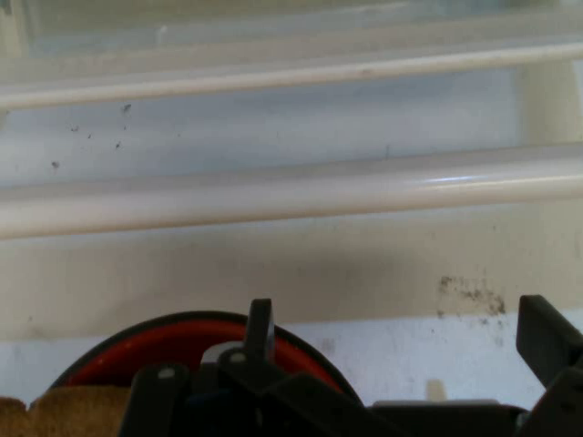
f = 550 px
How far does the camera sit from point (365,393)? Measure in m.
0.275
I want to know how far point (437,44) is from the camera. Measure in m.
0.166
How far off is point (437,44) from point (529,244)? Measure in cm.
16.8
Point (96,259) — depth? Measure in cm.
32.0
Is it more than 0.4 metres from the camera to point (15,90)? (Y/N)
N
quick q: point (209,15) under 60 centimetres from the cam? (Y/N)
Y
